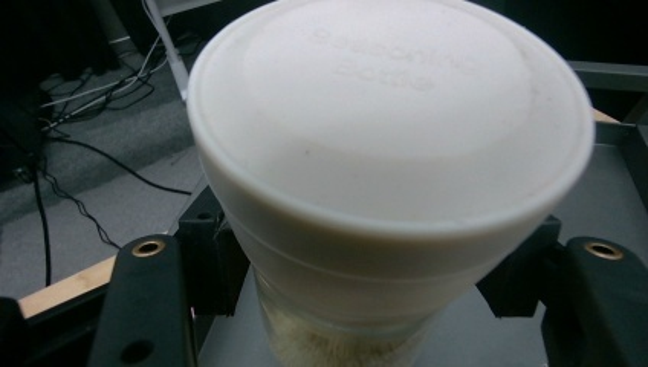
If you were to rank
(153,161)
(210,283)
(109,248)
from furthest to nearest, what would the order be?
(153,161), (109,248), (210,283)

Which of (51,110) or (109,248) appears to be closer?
(109,248)

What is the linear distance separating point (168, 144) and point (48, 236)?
0.506 meters

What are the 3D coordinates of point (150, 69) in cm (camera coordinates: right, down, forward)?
(-86.3, -56.8, 163.8)

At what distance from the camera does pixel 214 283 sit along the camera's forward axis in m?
0.078

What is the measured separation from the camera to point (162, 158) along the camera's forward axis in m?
1.300

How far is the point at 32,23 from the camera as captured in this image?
141.5 cm

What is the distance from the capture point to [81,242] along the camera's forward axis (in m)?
1.089

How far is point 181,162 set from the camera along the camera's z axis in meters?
1.284

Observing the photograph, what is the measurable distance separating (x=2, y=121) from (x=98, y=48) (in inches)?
25.34

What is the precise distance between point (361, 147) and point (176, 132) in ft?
4.873

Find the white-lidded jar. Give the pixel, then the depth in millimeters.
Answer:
(390, 153), 50 millimeters

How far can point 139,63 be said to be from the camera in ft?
5.477

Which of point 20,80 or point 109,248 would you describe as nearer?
point 109,248

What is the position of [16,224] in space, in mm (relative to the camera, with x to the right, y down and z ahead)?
(-1061, 138, 1134)

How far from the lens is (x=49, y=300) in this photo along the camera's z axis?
1.073 feet

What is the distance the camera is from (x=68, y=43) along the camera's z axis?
5.046 feet

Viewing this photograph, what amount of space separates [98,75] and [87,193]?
0.742m
